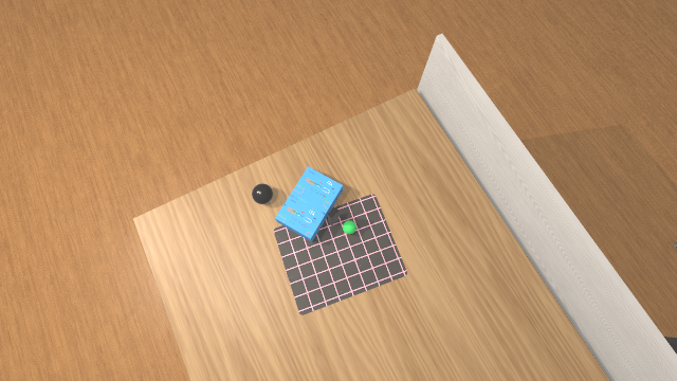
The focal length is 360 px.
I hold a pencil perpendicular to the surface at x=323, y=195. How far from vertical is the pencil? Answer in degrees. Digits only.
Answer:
0
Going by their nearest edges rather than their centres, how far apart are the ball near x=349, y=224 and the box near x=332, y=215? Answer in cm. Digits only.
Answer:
2
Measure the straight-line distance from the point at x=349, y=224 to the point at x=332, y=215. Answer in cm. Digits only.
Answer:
9
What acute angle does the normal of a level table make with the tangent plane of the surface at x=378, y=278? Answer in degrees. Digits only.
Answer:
90
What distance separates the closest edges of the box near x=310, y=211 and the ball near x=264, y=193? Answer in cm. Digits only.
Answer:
5
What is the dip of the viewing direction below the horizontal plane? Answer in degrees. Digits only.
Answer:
72
